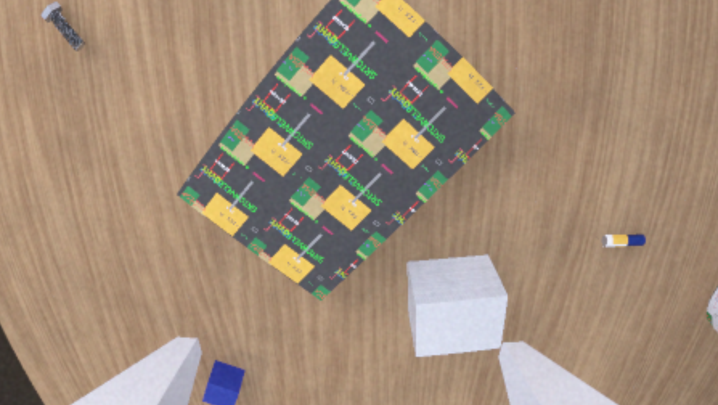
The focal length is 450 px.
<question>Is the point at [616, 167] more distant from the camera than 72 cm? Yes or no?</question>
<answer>No.</answer>
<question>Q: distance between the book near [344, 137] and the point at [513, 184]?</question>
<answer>~14 cm.</answer>
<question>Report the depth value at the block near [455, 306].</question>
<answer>~31 cm.</answer>
